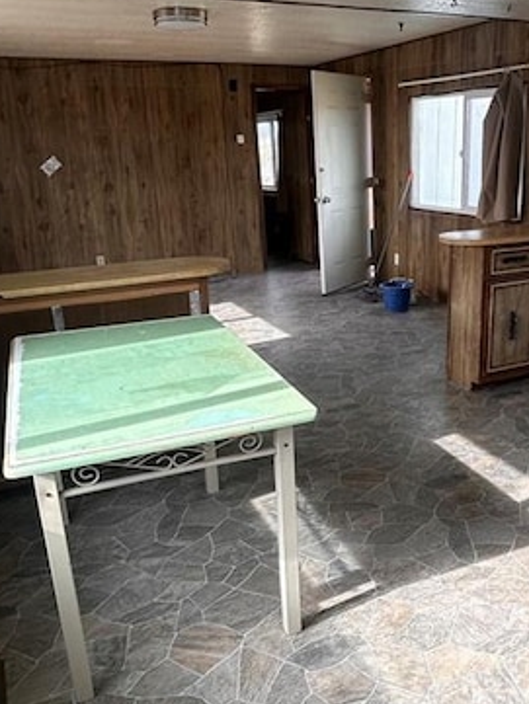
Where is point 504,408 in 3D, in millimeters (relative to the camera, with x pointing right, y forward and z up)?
(1465, 3884, -345)

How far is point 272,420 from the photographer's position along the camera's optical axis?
1.95 m

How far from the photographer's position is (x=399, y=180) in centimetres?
646

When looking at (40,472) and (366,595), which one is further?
(366,595)

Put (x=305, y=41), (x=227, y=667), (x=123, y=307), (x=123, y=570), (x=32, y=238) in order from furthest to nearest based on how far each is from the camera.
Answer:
(x=32, y=238) → (x=305, y=41) → (x=123, y=307) → (x=123, y=570) → (x=227, y=667)

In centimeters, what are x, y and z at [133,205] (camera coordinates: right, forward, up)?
(-132, 755, 156)

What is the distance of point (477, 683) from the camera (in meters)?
1.94

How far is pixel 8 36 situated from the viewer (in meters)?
5.66

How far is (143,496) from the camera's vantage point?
333cm

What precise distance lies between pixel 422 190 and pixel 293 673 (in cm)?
502

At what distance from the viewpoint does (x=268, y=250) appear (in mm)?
9265

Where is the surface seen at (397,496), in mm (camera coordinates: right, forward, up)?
(629, 3032, -669)

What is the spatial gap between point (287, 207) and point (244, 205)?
124cm

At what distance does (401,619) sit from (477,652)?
0.94 feet

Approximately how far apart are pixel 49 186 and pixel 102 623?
573cm

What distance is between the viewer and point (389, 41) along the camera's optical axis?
19.5 feet

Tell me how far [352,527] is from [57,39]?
4890 millimetres

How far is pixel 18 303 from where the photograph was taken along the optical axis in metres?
3.33

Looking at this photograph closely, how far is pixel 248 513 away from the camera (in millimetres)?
3071

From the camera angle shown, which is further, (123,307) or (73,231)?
(73,231)

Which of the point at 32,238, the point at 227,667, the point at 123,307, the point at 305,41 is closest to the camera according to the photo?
the point at 227,667

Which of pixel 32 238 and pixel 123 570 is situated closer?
pixel 123 570

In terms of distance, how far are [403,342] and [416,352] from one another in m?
0.27
